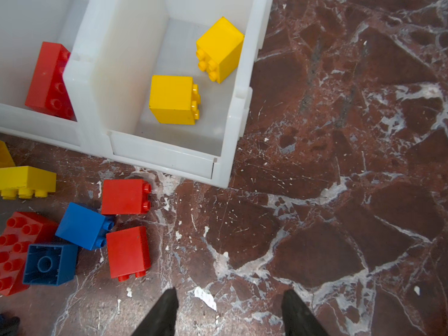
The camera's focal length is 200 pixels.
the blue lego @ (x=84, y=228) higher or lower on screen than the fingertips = Higher.
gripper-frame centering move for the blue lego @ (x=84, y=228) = Left: 13.3 cm and down: 3.6 cm.
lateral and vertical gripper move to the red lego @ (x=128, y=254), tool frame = Left: 8.9 cm and down: 5.4 cm.
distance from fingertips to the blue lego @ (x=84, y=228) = 16.7 cm.
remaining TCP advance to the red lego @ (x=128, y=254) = 8.0 cm.
